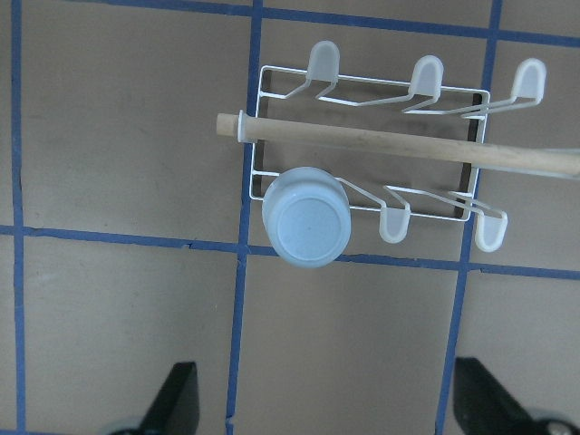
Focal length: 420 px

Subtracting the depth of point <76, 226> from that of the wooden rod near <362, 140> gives -18.4 centimeters.
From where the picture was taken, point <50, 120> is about 42.9 centimeters away.
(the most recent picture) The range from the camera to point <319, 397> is 47.8 centimeters.
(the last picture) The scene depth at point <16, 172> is 43.7 centimeters.
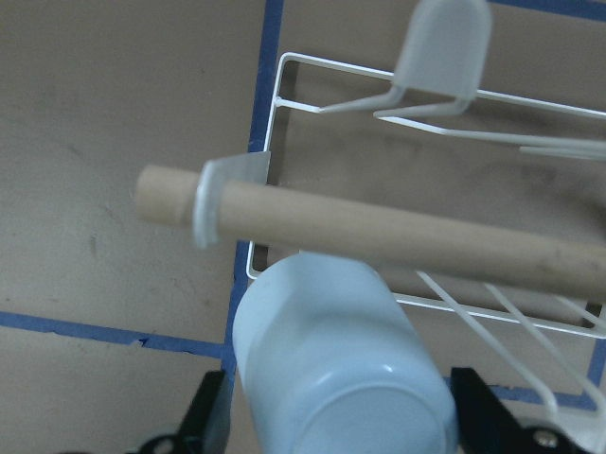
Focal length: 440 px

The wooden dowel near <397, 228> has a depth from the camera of 9.6 centimeters.
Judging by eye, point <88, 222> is 27.2 centimeters from the camera.
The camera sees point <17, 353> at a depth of 28.7 centimeters.
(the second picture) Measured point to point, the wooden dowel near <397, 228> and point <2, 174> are 26.9 centimeters apart.
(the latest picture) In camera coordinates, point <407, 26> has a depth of 25.1 centimeters.
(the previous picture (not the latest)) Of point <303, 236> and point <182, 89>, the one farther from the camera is point <182, 89>.
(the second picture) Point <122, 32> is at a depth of 25.3 centimeters.
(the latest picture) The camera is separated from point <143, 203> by 9.4 centimeters.
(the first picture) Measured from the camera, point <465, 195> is 43.9 centimeters away.
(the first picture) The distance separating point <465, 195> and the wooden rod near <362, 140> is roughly 22.5 centimeters.
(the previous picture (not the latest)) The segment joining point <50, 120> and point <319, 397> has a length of 41.4 centimeters.
